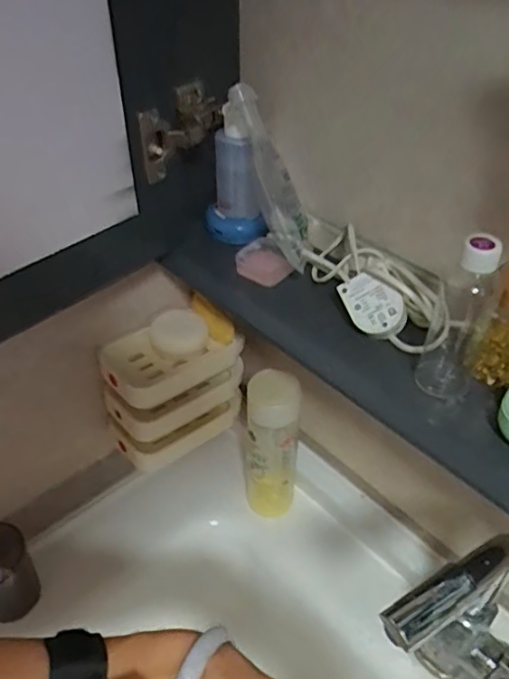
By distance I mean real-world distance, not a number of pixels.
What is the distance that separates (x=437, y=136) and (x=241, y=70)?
228 millimetres

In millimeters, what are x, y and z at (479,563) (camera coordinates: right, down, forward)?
(156, 156, 400)

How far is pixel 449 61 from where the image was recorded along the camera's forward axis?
0.412 m

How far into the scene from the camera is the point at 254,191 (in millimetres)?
558

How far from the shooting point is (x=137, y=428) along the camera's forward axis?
597 millimetres

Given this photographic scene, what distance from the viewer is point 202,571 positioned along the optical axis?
0.702 metres

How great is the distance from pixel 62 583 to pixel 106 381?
26.1 cm

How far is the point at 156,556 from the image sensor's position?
687 millimetres

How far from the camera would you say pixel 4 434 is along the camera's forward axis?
1.888ft

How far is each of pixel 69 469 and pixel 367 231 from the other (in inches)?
16.89

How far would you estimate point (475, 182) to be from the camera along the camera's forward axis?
422 millimetres

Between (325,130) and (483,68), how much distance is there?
150 millimetres

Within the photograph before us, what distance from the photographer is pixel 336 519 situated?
2.290 feet

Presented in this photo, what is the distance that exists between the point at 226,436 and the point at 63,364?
0.281 m

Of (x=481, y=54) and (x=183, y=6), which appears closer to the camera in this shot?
(x=481, y=54)

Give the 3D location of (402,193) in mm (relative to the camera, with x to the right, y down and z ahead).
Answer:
(121, -119, 476)

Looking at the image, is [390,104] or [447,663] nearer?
[390,104]

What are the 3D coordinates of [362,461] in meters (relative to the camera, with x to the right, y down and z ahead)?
(0.128, 0.145, 0.685)

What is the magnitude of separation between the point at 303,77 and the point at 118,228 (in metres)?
0.208

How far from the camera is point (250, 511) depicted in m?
0.727

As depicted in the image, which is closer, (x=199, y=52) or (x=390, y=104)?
(x=390, y=104)

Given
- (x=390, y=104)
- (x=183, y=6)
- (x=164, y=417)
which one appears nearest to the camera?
(x=390, y=104)

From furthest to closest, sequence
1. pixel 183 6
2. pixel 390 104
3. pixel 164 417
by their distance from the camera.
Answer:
1. pixel 164 417
2. pixel 183 6
3. pixel 390 104
